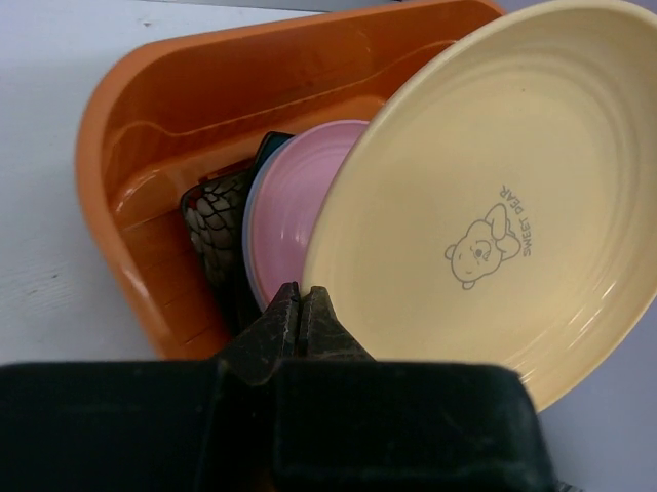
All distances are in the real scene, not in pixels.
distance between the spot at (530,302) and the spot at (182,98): 22 cm
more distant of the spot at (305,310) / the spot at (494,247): the spot at (494,247)
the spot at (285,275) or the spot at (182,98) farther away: the spot at (285,275)
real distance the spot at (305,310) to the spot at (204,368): 8 cm
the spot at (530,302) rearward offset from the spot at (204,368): 17 cm
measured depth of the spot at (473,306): 20 cm
